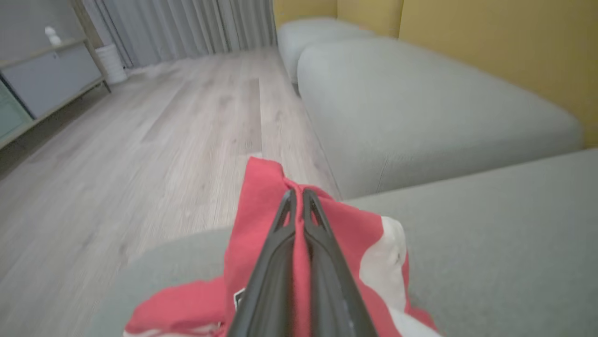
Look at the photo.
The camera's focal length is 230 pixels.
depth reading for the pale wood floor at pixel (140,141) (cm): 135
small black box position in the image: not in view
